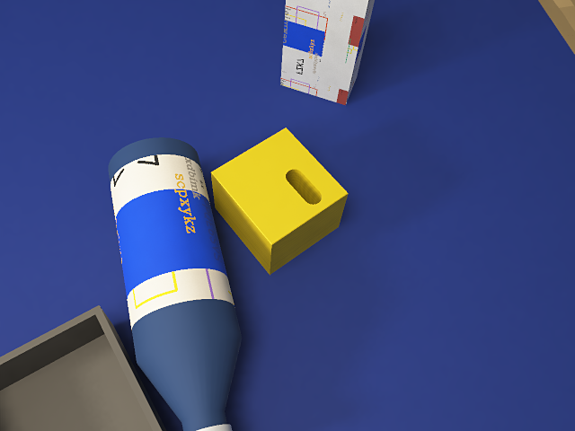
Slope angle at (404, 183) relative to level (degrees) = 0
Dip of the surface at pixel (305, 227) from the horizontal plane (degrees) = 89
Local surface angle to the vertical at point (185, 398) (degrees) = 55
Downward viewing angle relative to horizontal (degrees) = 61
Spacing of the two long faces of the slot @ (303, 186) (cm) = 1.3
